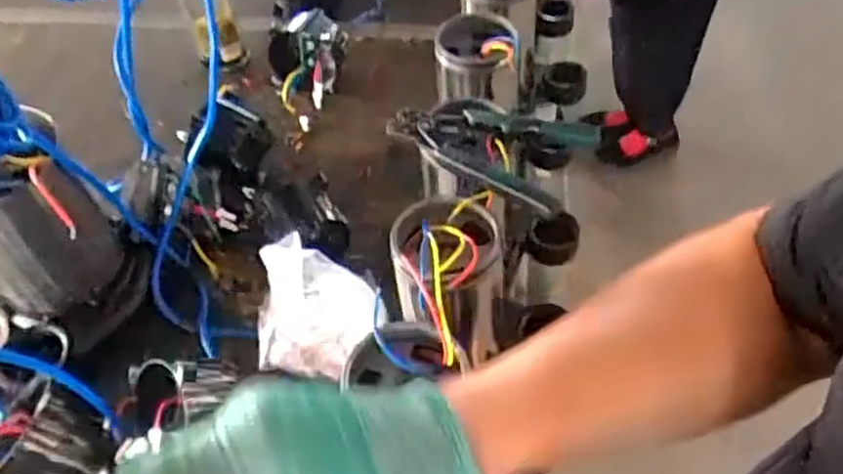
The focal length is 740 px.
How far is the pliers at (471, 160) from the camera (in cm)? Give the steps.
Opposite edges: (387, 124), (563, 208)
Real size across the view: about 17.2 cm
Apparent size = sqrt((563 - 387)^2 + (208 - 124)^2) = 195 px
Distance from the camera = focal length * real size / apparent size = 740 * 17.2 / 195 = 65.3 cm
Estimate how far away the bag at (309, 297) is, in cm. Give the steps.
Opposite edges: (295, 231), (295, 373)
Real size across the view: about 13.3 cm
Apparent size = 373 - 231 = 142 px
Distance from the camera = focal length * real size / apparent size = 740 * 13.3 / 142 = 69.3 cm
